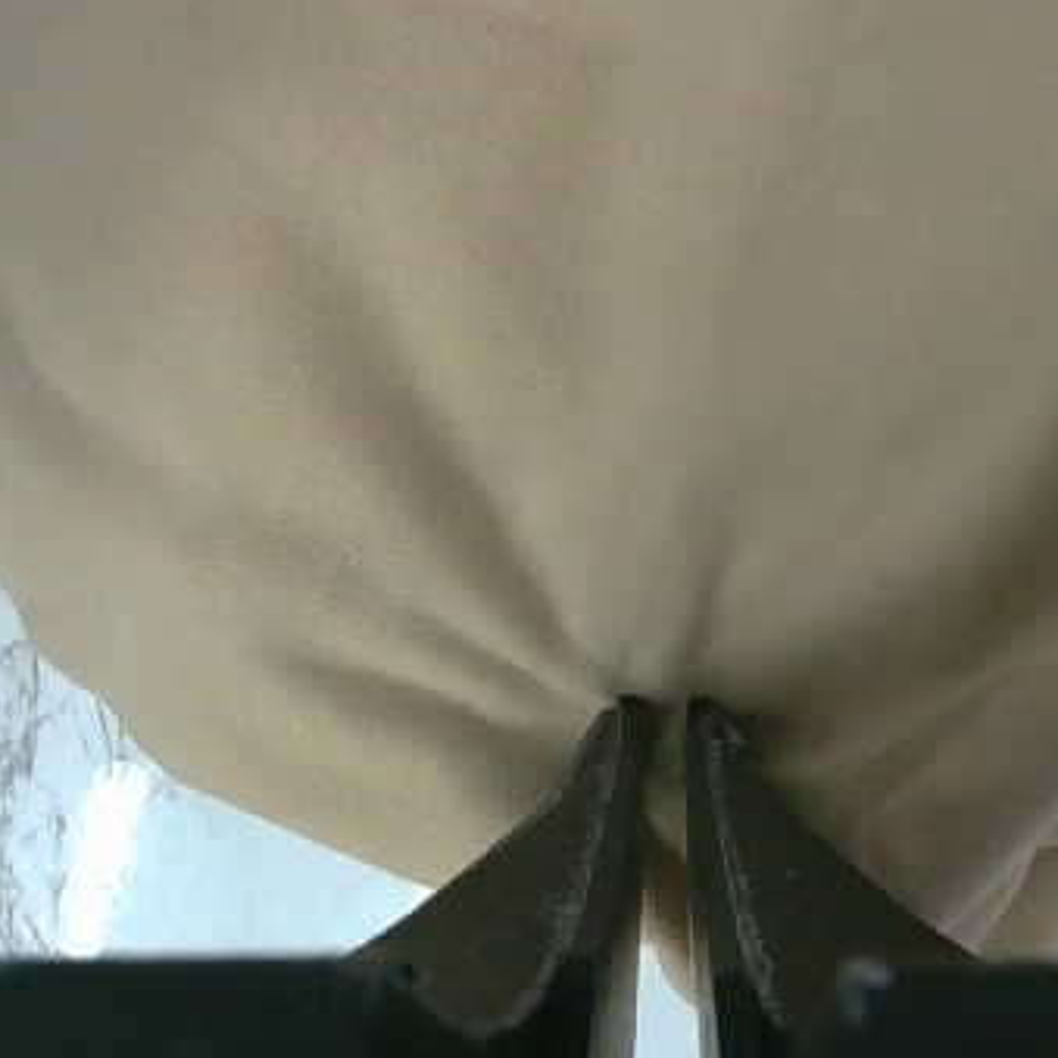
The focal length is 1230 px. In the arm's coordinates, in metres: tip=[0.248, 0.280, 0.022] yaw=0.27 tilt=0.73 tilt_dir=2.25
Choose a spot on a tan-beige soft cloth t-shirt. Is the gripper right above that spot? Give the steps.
Tan-beige soft cloth t-shirt: pixel (975, 298)
Where the gripper would land: (665, 738)
Gap right in the image ~ 0.036 m
Gap up in the image ~ 0.051 m
Image right, in the arm's axes = (cos(yaw), sin(yaw)) = (cos(0.27), sin(0.27)) = (0.964, 0.267)
Image up, in the arm's axes = (-sin(yaw), cos(yaw)) = (-0.267, 0.964)
Move = gap right * image right + gap up * image up = 0.036 * (0.964, 0.267) + 0.051 * (-0.267, 0.964) = (0.021, 0.059) m
Target = tip + move = (0.248, 0.280) + (0.021, 0.059) = (0.269, 0.339) m
Length of the move = sqrt(0.021**2 + 0.059**2) = 0.063 m
Lined up (within 0.02 m)? 0.063 >= 0.02, so no
